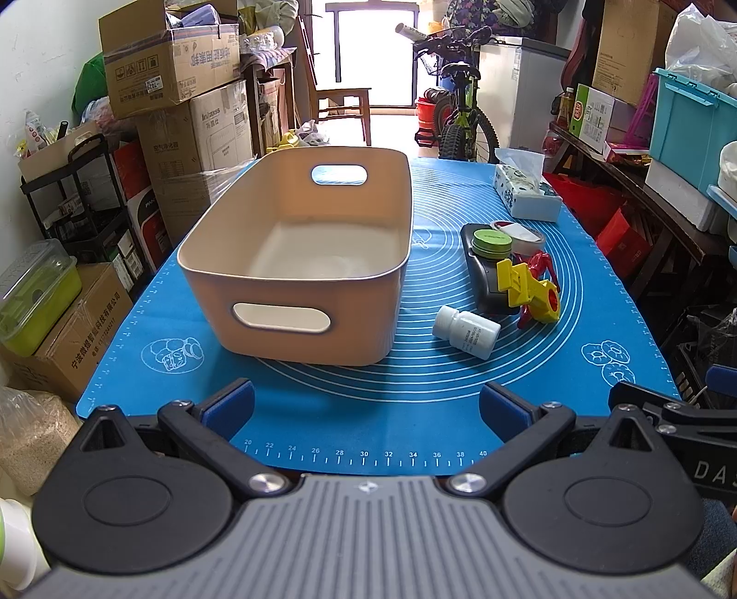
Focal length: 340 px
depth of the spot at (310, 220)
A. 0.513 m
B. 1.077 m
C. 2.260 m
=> A. 0.513 m
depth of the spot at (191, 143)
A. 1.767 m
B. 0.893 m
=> B. 0.893 m
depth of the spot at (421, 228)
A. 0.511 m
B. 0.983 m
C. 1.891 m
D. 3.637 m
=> A. 0.511 m
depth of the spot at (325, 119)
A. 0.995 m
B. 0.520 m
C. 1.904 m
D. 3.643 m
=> C. 1.904 m
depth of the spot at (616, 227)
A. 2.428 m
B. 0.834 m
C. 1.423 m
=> B. 0.834 m
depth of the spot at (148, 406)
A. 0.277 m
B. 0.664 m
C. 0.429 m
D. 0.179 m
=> A. 0.277 m
